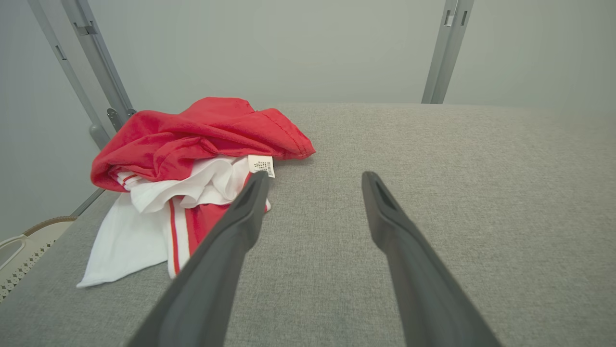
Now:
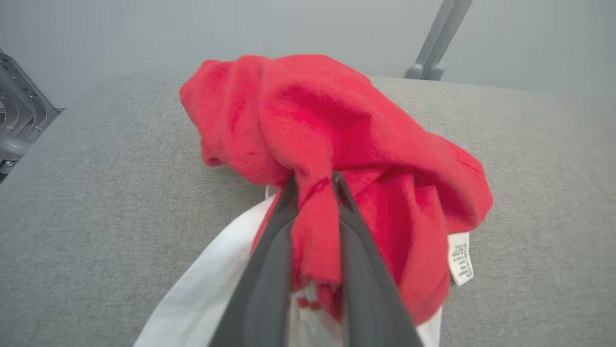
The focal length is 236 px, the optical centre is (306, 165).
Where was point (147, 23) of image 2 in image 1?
[224, 88]
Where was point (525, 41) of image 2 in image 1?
[518, 76]
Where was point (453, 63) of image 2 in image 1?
[456, 100]
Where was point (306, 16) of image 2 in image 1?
[330, 75]
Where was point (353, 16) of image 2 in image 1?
[364, 72]
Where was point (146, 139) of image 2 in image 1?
hidden
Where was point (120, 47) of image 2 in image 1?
hidden
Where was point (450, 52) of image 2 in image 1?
[450, 91]
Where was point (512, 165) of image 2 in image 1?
[455, 132]
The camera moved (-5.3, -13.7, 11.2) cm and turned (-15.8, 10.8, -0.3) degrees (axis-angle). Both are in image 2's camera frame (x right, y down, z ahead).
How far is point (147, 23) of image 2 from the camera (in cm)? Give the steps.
Match in image 1: (224, 88)
Lens distortion: too large to triangulate
Estimated depth ≈ 47.1 cm
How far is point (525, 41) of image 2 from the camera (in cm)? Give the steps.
Match in image 1: (518, 76)
Lens distortion: too large to triangulate
Estimated depth ≈ 56.5 cm
